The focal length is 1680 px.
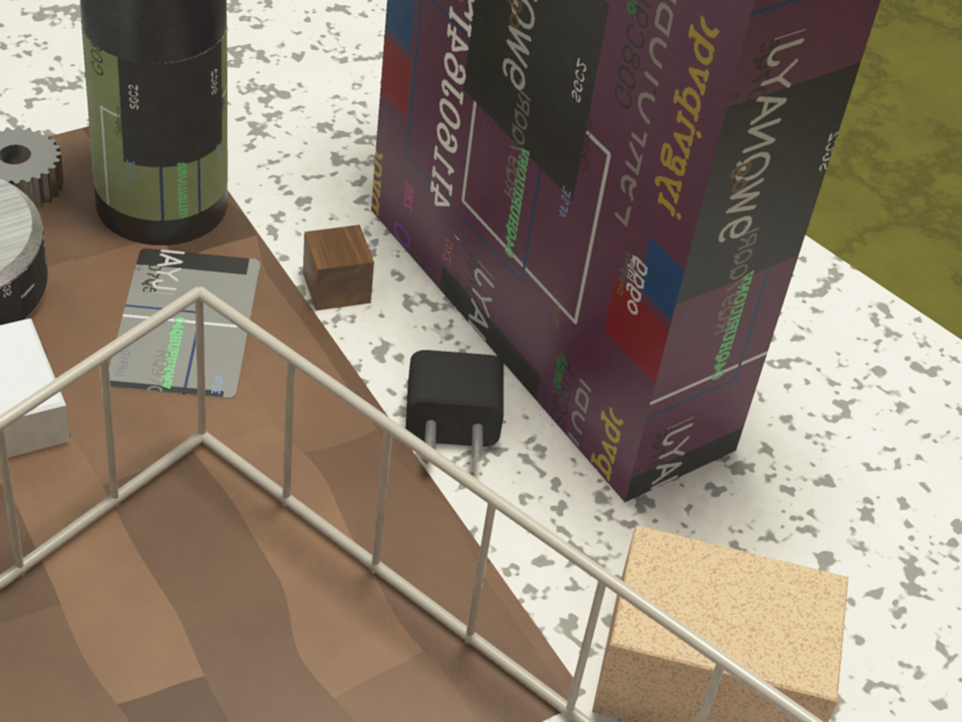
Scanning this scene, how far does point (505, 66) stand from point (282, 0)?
295mm

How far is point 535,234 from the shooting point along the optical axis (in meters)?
0.668

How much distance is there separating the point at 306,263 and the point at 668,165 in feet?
0.721

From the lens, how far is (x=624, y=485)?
675mm

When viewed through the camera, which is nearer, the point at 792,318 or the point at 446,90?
the point at 446,90

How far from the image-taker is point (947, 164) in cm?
202.9

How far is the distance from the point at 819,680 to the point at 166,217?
0.353 meters

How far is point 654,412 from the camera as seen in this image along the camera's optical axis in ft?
2.113

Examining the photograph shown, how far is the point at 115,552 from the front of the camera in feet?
2.088

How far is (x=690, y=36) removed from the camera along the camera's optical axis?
542 mm

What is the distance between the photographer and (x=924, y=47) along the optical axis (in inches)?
86.66

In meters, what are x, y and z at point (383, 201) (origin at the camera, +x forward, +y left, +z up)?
(0.774, 0.045, 0.073)

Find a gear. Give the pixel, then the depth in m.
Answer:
(31, 164), 0.761 m

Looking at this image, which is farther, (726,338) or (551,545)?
(726,338)

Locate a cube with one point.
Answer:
(337, 267)

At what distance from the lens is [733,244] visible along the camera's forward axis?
23.45 inches

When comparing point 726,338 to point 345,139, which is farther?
point 345,139

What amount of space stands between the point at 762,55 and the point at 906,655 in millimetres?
248

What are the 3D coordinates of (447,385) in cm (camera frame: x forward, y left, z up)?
(67.9, 1.3, -1.0)
